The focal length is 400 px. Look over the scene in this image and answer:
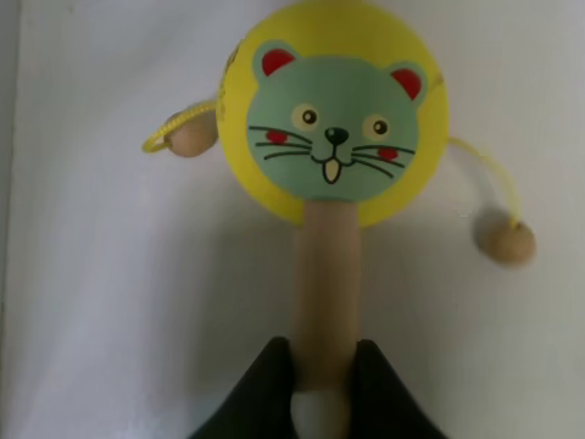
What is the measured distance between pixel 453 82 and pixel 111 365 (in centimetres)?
12.9

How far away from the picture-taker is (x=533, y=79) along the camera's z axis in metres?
0.116

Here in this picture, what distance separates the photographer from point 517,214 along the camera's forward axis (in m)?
0.113

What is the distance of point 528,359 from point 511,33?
0.098 meters

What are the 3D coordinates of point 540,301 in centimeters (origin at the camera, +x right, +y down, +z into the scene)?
(7.2, 2.4, 11.1)

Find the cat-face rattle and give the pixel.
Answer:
[333,122]

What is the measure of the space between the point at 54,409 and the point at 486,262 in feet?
0.425

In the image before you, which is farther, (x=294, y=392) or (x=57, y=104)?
(x=57, y=104)

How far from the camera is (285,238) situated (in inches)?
4.53

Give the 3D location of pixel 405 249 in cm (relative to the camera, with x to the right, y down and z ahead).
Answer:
(3.3, 0.9, 11.4)

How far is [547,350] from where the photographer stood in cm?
11.0

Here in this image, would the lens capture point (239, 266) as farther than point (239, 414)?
Yes

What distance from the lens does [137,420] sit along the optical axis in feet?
0.373

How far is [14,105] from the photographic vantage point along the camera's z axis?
0.120 m

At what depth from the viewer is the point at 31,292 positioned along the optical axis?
4.66 inches

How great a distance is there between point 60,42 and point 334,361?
0.121 metres

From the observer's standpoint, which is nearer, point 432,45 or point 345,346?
point 345,346

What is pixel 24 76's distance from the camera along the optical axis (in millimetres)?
123
